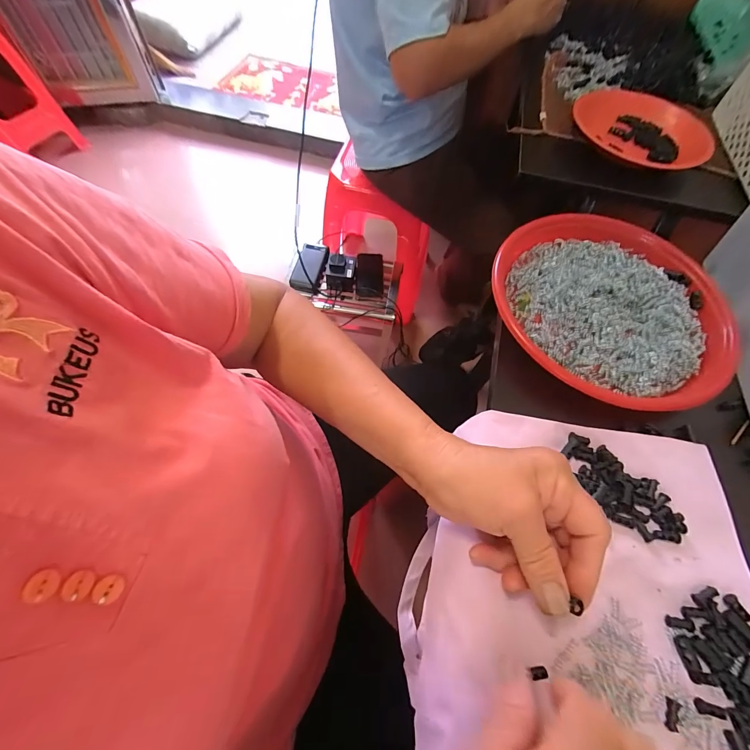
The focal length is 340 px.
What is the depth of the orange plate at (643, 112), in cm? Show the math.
Endpoints: (571, 109), (715, 150)
Actual size: about 22.9 cm
Size in the image = sqrt((715 - 571)^2 + (150 - 109)^2) = 150 px
Depth = focal length * actual size / size in the image = 340 * 22.9 / 150 = 51.9 cm
